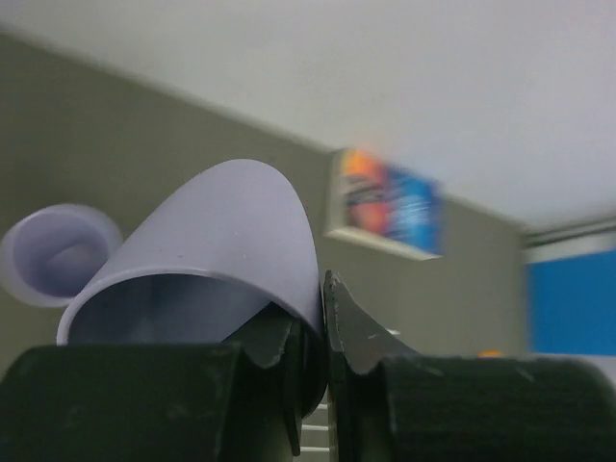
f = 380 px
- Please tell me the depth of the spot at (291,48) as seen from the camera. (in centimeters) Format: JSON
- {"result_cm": 43.7}
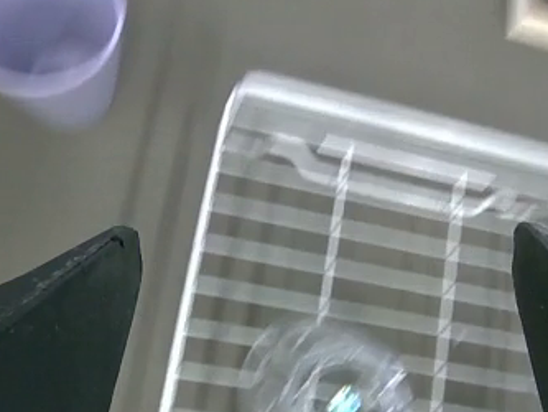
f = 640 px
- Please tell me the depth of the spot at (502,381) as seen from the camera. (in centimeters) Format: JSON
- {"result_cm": 47.8}
